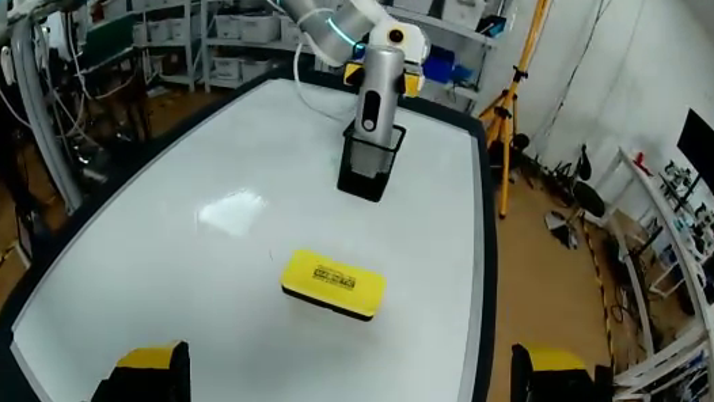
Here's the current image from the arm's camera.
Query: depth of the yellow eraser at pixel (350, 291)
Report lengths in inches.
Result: Roughly 12 inches
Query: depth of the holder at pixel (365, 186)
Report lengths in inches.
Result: Roughly 17 inches
